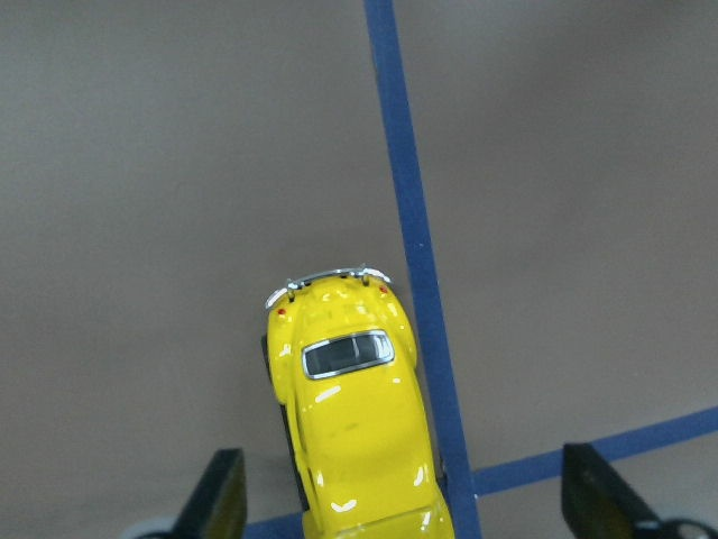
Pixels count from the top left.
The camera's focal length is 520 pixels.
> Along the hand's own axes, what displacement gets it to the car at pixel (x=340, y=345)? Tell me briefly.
To get to the car: 1.8cm left, 3.6cm up and 0.4cm back.
